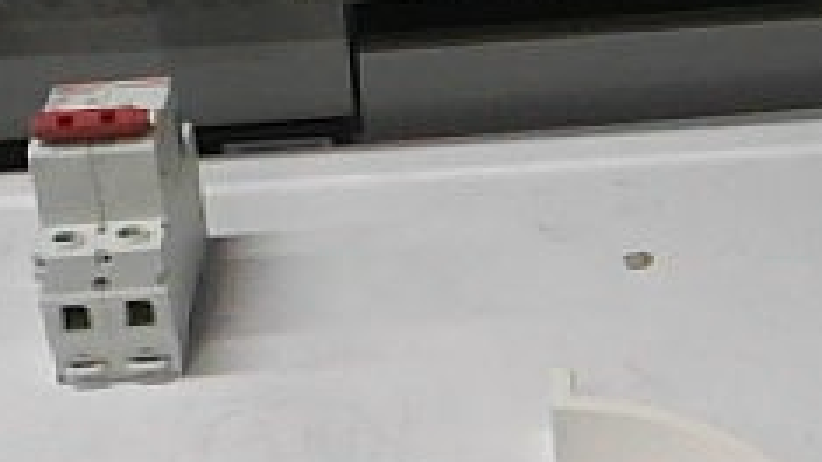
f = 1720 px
What is the length of the breaker at its widest or tallest, whichever is longer? Answer in centimetres. No need to be exact.
8 cm
